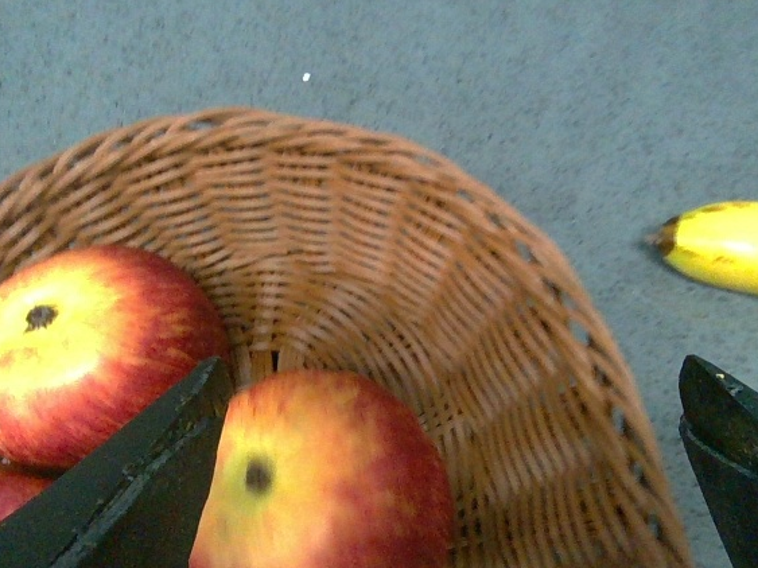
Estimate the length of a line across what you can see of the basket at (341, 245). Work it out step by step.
True size ≈ 21.5 cm
Edges: (54, 157), (662, 473)
Size in pixels = √((662 − 54)² + (473 − 157)²) = 685 px
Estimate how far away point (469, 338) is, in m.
0.20
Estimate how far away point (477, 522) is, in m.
0.18
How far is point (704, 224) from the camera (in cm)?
22.5
